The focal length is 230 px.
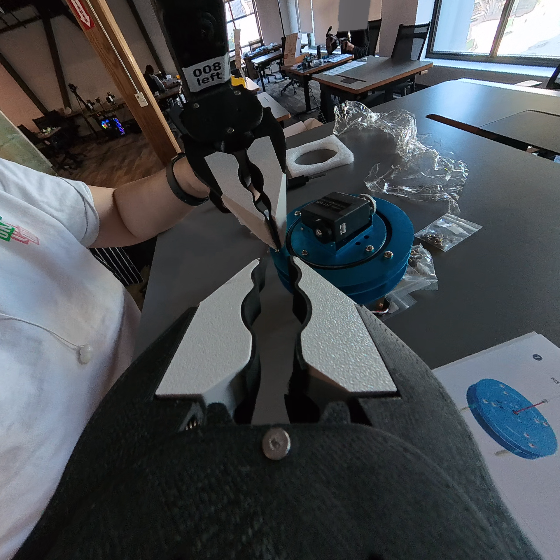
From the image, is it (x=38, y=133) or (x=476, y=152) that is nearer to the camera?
(x=476, y=152)

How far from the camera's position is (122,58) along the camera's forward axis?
248.3 cm

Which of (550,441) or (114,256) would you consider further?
(114,256)

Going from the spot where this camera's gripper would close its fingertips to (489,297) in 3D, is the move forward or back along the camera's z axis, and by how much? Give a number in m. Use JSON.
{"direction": "forward", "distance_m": 0.061}

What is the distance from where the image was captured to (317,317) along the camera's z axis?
8.9cm

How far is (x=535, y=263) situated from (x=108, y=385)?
462mm

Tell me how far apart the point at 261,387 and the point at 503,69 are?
449.9cm

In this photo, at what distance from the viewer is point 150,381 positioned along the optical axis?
6.7 centimetres

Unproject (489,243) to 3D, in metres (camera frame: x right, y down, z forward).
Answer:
(0.225, -0.039, 0.252)

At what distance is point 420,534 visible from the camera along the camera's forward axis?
3.9cm

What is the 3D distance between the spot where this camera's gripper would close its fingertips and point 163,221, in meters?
0.338

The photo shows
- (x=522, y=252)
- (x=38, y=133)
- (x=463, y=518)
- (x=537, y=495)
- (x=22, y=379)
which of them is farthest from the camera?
(x=38, y=133)

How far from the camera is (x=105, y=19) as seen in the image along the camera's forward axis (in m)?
2.307

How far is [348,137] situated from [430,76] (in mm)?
4751

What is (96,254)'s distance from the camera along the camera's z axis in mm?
1497

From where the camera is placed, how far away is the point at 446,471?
49mm

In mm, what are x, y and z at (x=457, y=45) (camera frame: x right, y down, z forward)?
(2609, -3460, 3460)

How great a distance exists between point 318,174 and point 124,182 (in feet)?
16.112

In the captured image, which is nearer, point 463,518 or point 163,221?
point 463,518

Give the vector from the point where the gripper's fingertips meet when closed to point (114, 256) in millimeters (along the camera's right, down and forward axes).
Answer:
(-1115, -147, 1429)

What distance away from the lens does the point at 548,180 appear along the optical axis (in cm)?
29.2

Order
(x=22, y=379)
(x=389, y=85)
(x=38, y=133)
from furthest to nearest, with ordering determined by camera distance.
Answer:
1. (x=38, y=133)
2. (x=389, y=85)
3. (x=22, y=379)

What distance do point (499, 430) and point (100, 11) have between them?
3868mm

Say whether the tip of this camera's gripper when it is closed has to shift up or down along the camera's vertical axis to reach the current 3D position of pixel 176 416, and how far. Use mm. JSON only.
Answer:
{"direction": "down", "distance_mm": 47}

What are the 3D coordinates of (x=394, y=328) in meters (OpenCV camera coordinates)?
(0.105, 0.045, 0.216)

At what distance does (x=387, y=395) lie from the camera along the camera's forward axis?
64mm

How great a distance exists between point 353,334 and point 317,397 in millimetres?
24
